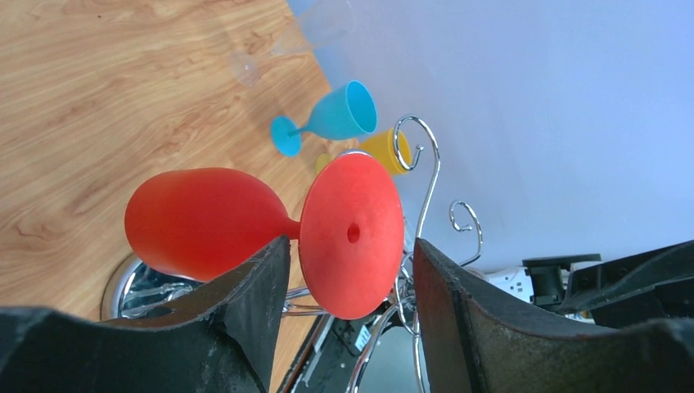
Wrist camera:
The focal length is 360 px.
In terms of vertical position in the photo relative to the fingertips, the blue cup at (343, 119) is further up.
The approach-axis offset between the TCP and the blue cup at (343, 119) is 0.35 meters.
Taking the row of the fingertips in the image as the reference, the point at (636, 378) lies below it.
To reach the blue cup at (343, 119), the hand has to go left.
